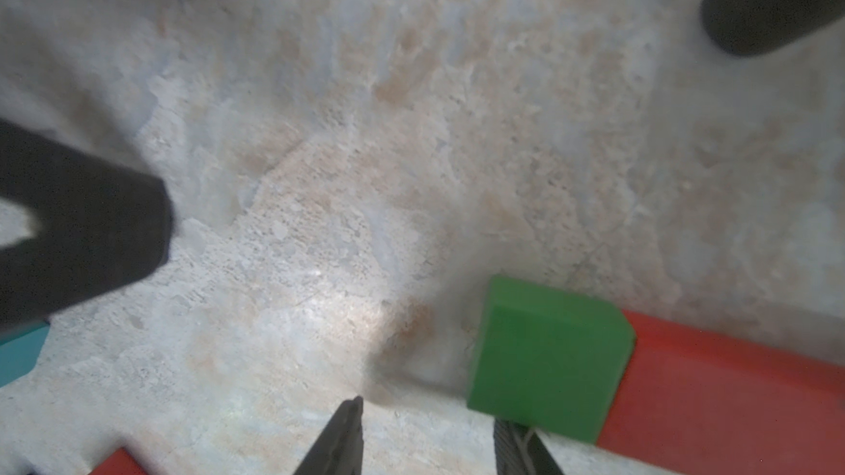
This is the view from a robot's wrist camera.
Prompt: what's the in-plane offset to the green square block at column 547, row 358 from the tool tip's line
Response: right 2.6cm, then up 3.0cm

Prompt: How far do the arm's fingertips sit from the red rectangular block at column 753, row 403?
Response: 7.5cm

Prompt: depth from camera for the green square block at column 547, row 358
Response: 7.3cm

